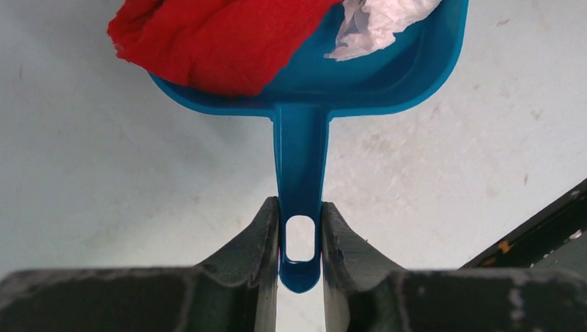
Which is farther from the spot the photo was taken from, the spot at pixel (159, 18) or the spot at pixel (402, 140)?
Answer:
The spot at pixel (402, 140).
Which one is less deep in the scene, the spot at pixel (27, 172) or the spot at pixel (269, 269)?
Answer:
The spot at pixel (269, 269).
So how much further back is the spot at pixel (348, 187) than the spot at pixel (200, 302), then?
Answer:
16.3 centimetres.
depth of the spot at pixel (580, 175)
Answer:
20.0 centimetres.
